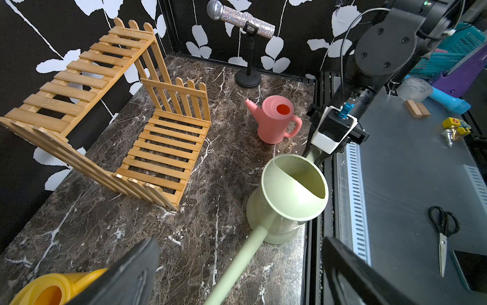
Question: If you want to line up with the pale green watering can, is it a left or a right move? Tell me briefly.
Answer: The pale green watering can? right.

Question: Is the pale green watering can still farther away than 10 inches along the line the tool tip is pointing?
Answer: nope

